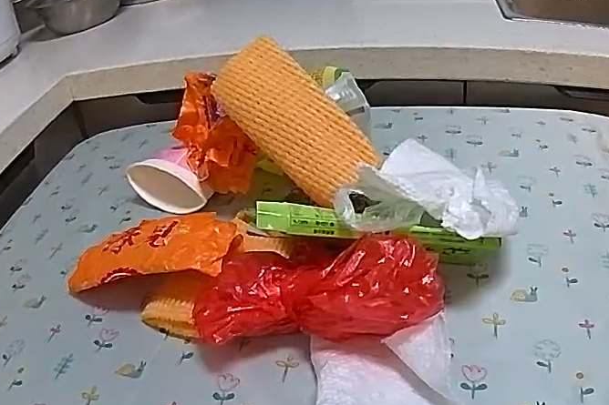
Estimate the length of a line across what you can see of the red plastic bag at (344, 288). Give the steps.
Real span ≈ 14.9 cm
Edge pixels: (197, 298), (441, 282)
Span in the image = √((441 - 197)² + (298 - 282)²) = 245 px
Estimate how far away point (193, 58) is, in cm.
61.1
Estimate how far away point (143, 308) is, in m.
0.400
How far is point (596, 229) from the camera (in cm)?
41.7
